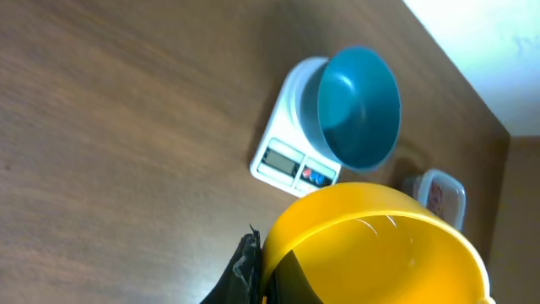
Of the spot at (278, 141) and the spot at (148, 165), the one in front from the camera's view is the spot at (148, 165).
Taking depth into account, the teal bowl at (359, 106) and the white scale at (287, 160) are 154 mm apart.
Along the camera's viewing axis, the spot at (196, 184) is 358 mm out.
